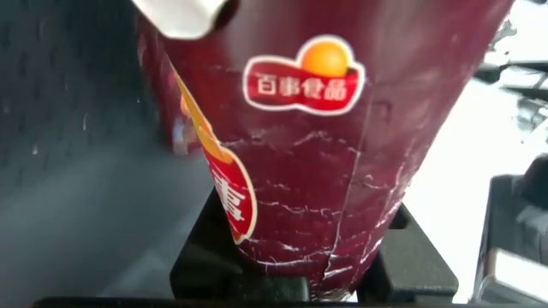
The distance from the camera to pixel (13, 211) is 10.6in.
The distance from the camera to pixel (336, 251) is 2.6in.
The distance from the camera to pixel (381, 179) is 2.0in.
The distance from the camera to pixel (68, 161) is 12.7in.
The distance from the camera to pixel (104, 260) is 9.8in.
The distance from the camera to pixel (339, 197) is 2.1in.
